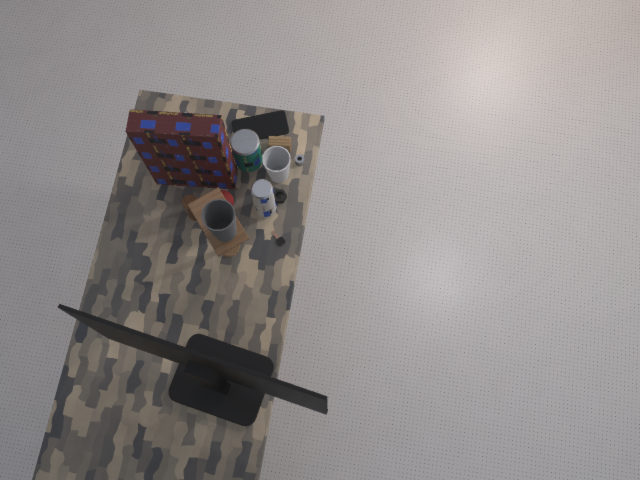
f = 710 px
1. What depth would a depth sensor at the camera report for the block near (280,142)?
6.0ft
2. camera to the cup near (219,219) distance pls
5.2ft
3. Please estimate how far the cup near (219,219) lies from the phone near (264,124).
1.3ft
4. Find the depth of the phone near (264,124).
6.2ft
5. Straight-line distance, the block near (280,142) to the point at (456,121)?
3.2ft
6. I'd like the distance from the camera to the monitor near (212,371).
4.7ft
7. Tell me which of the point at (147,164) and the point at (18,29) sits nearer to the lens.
the point at (147,164)
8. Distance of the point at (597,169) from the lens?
8.3ft
